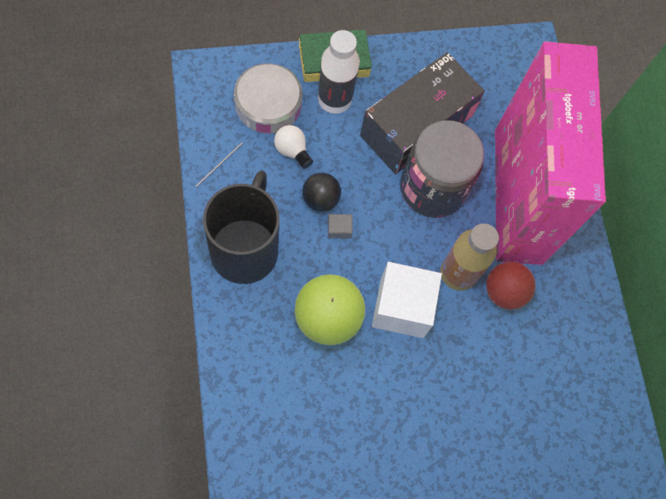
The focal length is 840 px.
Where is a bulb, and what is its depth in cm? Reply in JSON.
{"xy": [293, 145], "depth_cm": 102.2}
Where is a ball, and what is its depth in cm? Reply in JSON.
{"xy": [321, 192], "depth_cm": 99.1}
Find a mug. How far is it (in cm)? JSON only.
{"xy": [242, 230], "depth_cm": 101.2}
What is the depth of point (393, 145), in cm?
100.3
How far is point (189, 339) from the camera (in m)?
1.700
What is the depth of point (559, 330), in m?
1.004
